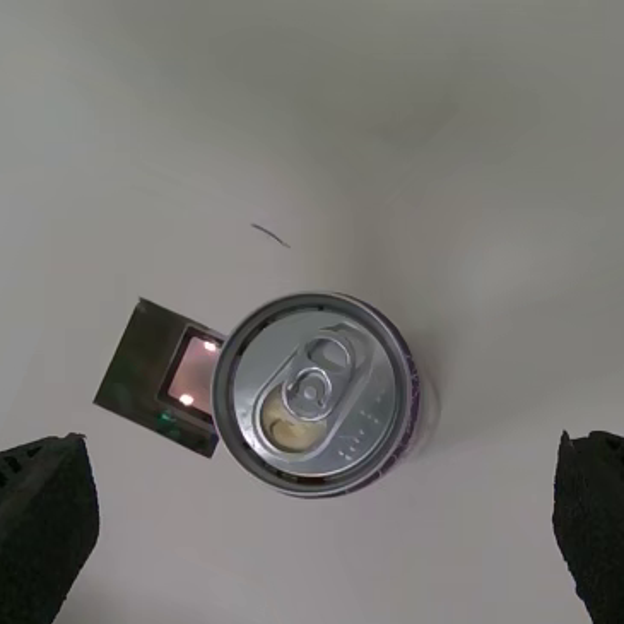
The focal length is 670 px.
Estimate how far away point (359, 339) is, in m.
0.182
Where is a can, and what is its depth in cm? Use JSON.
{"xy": [322, 402], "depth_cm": 18.2}
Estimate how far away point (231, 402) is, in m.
0.186
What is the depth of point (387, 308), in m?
0.334
